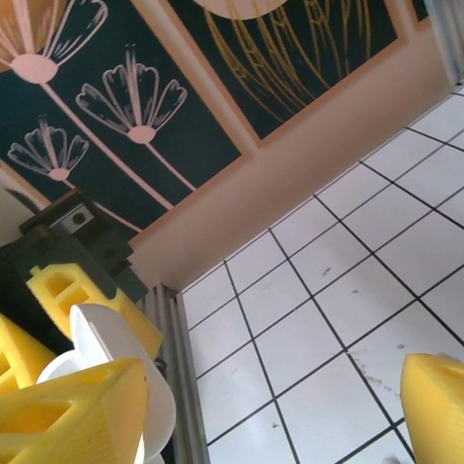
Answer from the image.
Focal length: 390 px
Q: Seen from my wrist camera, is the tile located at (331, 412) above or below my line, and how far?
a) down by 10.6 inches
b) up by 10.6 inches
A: a) down by 10.6 inches
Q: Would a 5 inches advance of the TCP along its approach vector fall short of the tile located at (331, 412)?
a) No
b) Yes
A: b) Yes
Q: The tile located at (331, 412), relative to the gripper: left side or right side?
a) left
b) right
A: b) right
